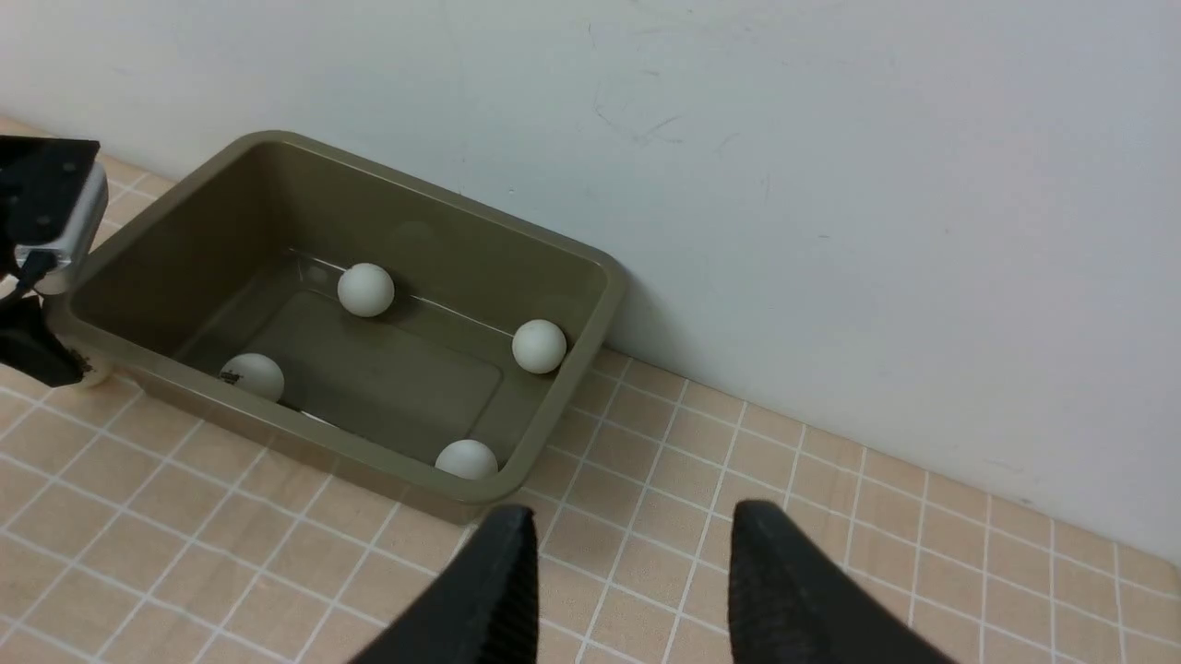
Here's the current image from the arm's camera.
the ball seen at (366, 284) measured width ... 4.0 cm
